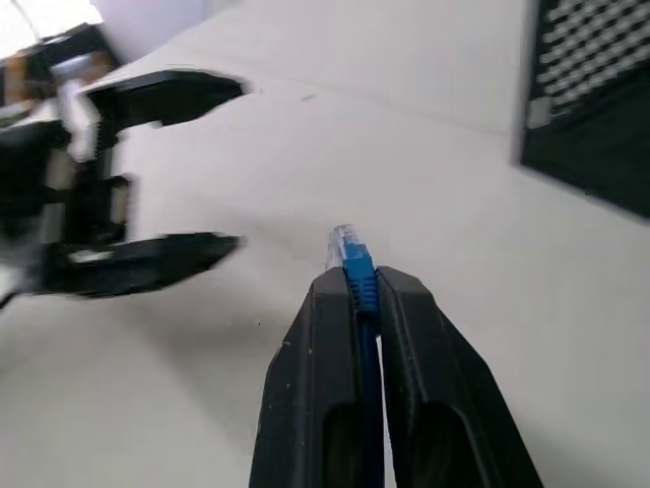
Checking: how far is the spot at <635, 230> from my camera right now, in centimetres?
20.8cm.
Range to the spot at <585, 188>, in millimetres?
234mm.
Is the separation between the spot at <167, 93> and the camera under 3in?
No.
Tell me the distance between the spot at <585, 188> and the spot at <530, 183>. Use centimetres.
2.9cm.
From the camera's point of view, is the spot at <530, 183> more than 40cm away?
No.
